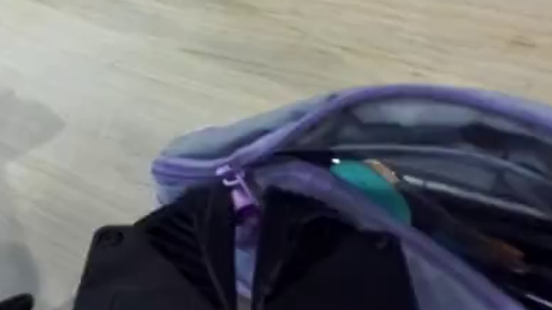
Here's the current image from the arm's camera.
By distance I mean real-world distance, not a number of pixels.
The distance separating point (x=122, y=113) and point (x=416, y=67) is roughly 6.5 inches.
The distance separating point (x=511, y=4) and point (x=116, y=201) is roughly 9.0 inches.
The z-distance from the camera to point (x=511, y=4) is 10.4 inches.
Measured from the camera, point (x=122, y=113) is 11.7 inches away.
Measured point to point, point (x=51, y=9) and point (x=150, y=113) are 4.0 inches apart.
